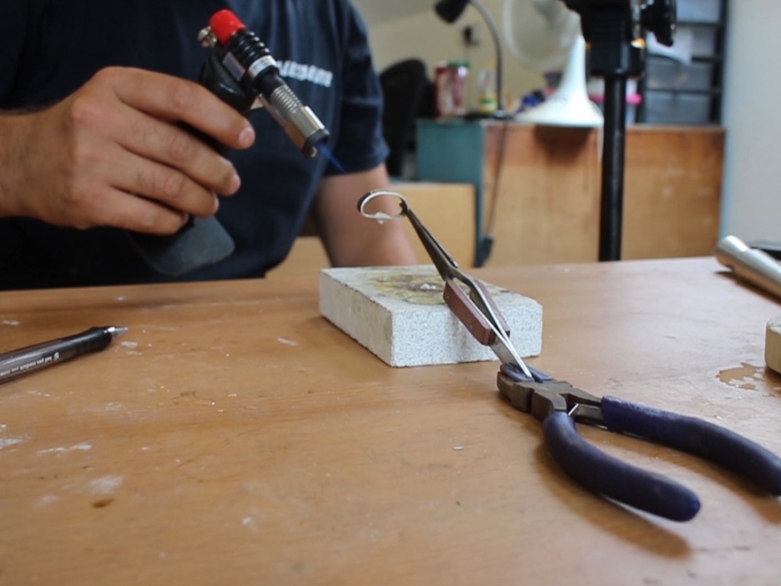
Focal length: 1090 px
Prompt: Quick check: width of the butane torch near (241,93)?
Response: 0.067 meters

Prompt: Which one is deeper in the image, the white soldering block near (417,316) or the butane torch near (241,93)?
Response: the butane torch

